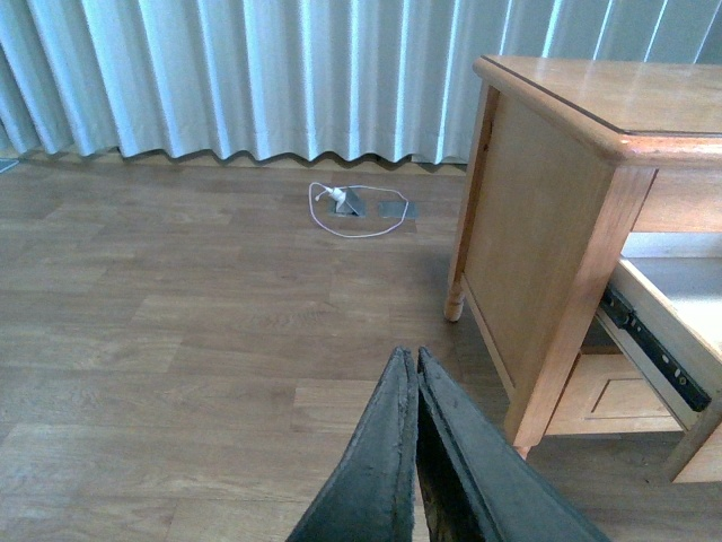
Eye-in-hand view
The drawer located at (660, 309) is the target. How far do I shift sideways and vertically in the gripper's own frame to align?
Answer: right 0.258 metres, then down 0.154 metres
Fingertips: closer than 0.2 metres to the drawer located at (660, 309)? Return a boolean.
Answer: false
